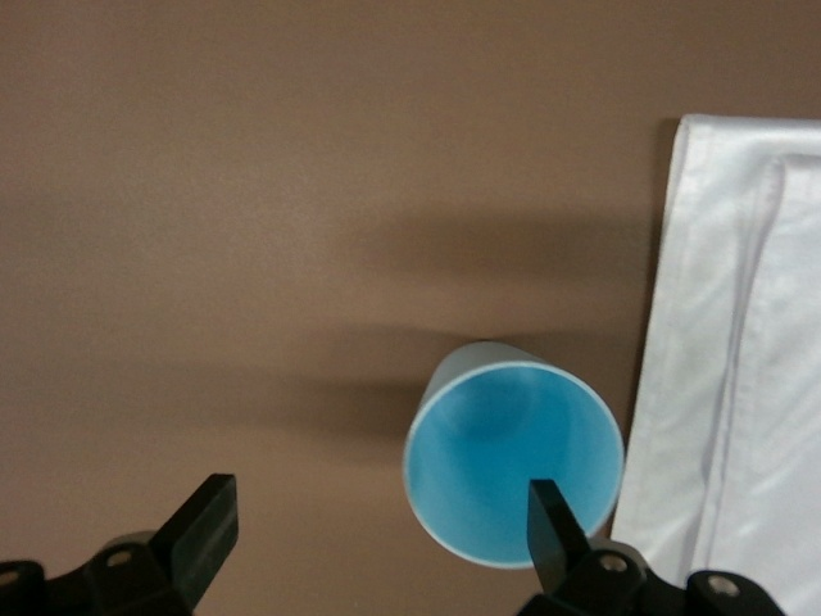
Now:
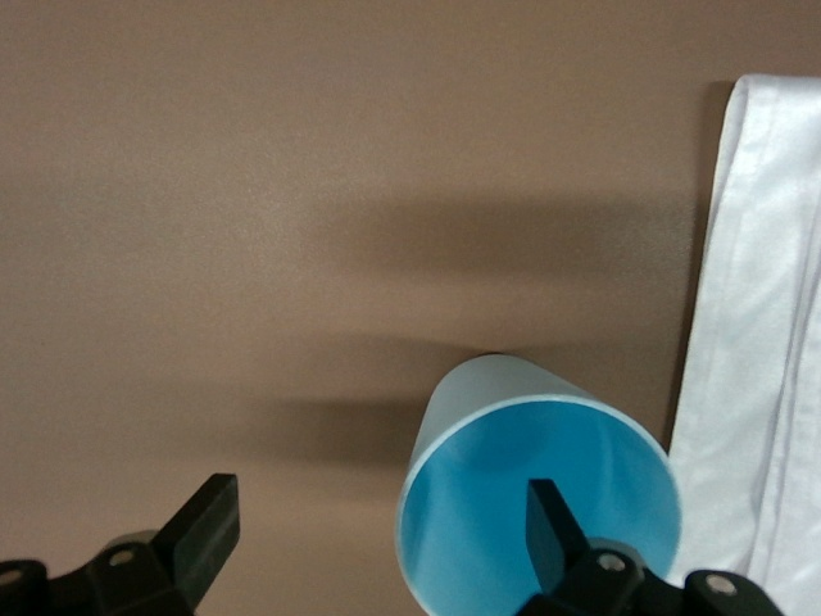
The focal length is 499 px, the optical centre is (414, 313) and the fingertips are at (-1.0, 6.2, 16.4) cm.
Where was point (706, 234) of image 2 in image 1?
[660, 242]
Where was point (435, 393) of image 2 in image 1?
[435, 374]
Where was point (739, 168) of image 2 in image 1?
[684, 189]
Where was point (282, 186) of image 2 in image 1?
[311, 202]
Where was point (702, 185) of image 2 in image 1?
[656, 202]
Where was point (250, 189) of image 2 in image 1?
[285, 204]
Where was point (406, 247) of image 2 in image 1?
[414, 252]
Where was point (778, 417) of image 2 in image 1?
[722, 396]
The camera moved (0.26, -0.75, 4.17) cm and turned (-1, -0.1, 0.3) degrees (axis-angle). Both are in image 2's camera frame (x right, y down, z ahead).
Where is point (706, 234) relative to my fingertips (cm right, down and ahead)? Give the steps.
Same point in image 1: (660, 242)
Lens distortion: small
Without the rotation = (660, 242) rotated by (1, 0.1, -0.3) degrees = (661, 232)
Disparity in x = 661 - 706 = -45 px
Pixels from centre = 661 - 414 = 247 px
Depth = (focal length * move right - pixels from centre * move ahead) / disparity = (499 * 0.26 - 247 * 4.17) / (-45) = (129.74 - 1029.99) / (-45) = -900.25 / (-45) = 20.0 cm
Right of the camera = (x - centre x) * depth / focal length = (706 - 414) * 20.0 / 499 = 11.7 cm
Down from the camera = (y - centre y) * depth / focal length = (234 - 313) * 20.0 / 499 = -3.2 cm
From the fingertips = (right, down, depth) - fingertips = (11.7, -3.2, 20.0) - (-1.0, 6.2, 16.4) = (12.7, -9.4, 3.6) cm
Between the fingers? no
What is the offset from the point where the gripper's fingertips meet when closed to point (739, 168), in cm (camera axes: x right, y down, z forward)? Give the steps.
Same point in image 1: (684, 189)
Lens distortion: small
Without the rotation = (684, 189) rotated by (1, 0.1, -0.3) degrees = (686, 178)
Disparity in x = 686 - 739 = -53 px
Pixels from centre = 686 - 414 = 272 px
Depth = (focal length * move right - pixels from centre * move ahead) / disparity = (499 * 0.26 - 272 * 4.17) / (-53) = (129.74 - 1134.24) / (-53) = -1004.5 / (-53) = 19.0 cm
Right of the camera ≈ 12.6 cm
Down from the camera ≈ -5.6 cm
From the fingertips = (right, down, depth) - fingertips = (12.6, -5.6, 19.0) - (-1.0, 6.2, 16.4) = (13.6, -11.8, 2.6) cm
Between the fingers? no
